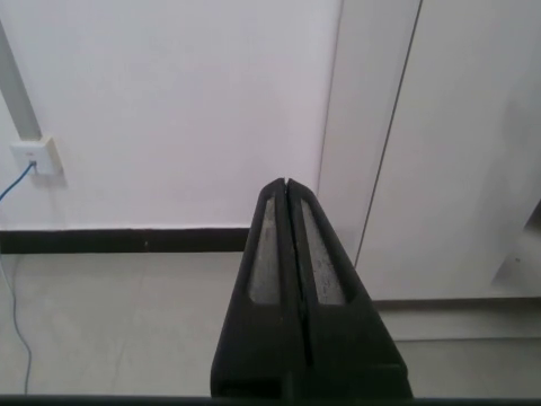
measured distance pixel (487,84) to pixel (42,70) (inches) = 22
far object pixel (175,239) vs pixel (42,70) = pixel (175,239)
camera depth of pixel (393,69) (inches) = 14
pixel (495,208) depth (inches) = 19
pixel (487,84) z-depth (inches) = 14
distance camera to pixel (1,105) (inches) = 21
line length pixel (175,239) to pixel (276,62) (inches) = 14
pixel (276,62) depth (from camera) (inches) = 22
